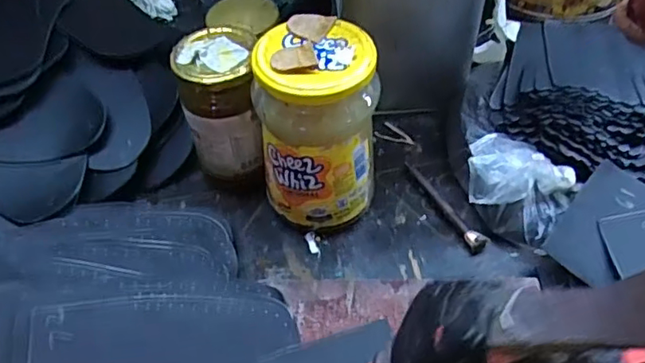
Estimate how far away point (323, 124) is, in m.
0.35
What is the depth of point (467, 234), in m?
0.42
